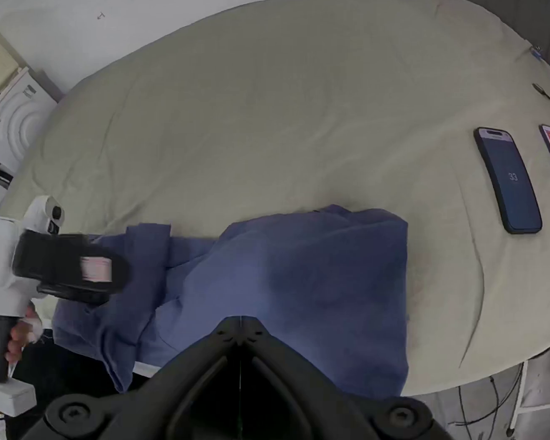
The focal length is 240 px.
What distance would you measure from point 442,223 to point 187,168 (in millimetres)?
330

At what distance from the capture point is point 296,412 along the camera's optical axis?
2.00 inches

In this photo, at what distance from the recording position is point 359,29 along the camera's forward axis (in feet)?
1.30

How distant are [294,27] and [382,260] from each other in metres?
0.58

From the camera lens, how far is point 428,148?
247 mm

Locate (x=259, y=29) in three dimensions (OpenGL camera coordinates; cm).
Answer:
(-2.4, 50.3, -49.8)

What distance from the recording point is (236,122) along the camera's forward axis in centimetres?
33.8

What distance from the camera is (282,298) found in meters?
0.17

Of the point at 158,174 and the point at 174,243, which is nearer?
the point at 174,243

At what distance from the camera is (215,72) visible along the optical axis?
0.43 meters

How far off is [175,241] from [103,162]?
12.13 inches

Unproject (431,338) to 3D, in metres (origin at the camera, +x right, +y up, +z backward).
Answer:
(0.147, -0.107, -0.172)

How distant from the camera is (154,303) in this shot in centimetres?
22.0

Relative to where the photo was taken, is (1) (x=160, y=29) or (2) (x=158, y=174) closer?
(2) (x=158, y=174)

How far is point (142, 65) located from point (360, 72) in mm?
723

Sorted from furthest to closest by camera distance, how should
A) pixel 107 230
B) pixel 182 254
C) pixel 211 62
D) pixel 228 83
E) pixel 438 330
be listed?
pixel 211 62
pixel 228 83
pixel 107 230
pixel 182 254
pixel 438 330

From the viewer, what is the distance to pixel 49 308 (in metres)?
0.27

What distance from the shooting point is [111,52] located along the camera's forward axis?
0.84 meters

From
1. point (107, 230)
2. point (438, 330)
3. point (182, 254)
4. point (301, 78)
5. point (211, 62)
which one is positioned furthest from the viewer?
point (211, 62)

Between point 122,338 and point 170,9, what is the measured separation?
1.24 m

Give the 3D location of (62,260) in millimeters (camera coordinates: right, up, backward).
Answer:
(-154, -32, -125)

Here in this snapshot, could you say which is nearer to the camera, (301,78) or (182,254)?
(182,254)

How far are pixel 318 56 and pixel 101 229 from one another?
490 millimetres
